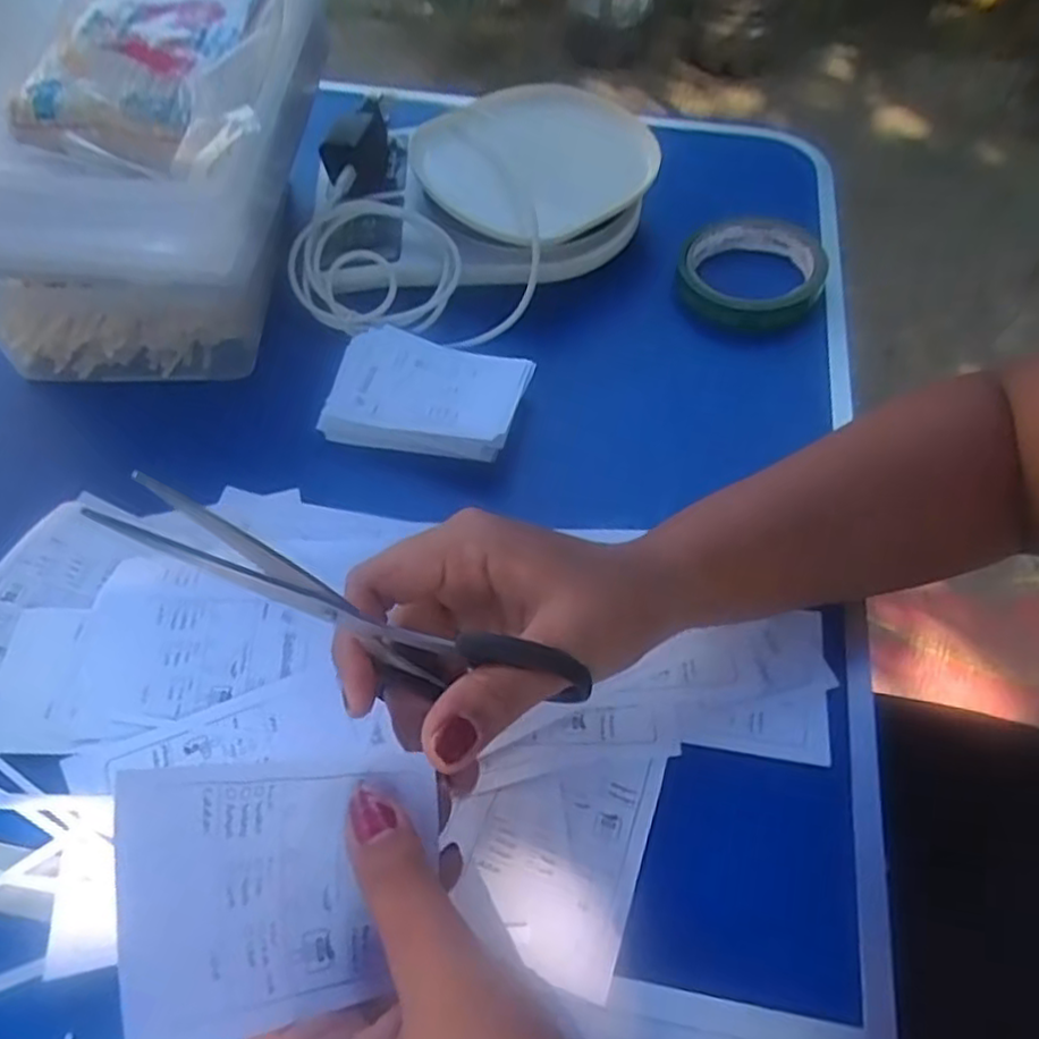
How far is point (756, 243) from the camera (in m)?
0.467
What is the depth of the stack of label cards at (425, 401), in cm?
43.2
